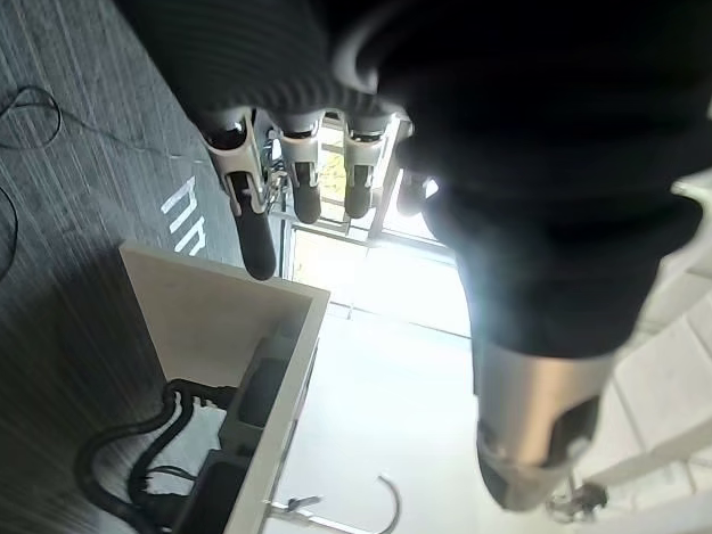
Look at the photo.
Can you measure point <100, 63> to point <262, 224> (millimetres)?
1151 mm
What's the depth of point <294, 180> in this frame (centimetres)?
16.1 cm
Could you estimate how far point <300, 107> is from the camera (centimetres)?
8.6 cm
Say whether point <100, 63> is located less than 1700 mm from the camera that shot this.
yes
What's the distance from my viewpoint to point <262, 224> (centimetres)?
14.4 cm
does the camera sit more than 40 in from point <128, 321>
yes
